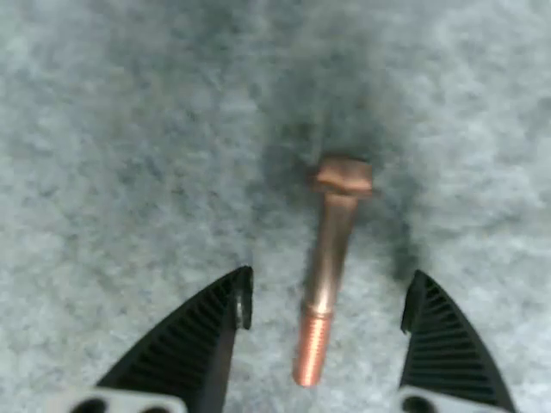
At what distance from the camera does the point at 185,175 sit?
4.57 inches

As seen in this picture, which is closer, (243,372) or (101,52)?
(101,52)

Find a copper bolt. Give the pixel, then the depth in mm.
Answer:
(331, 257), 118 mm

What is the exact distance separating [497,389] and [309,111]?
81 millimetres

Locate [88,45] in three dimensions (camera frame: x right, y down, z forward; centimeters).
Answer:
(-5.5, -4.5, 10.8)

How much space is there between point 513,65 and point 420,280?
0.221ft

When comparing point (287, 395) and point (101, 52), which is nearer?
point (101, 52)

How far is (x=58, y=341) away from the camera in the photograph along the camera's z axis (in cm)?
12.6

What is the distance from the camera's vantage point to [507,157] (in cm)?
11.7

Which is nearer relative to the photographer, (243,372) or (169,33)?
(169,33)

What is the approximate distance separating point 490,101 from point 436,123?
0.016 m

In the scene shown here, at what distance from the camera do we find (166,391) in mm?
78

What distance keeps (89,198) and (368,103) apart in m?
0.087

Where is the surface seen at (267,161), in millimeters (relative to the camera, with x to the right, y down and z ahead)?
(-5, -14, 116)

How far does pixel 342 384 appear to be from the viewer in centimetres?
13.2

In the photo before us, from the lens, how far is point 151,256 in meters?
0.121

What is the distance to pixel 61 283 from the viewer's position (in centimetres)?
12.3

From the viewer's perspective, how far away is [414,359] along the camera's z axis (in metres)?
0.089
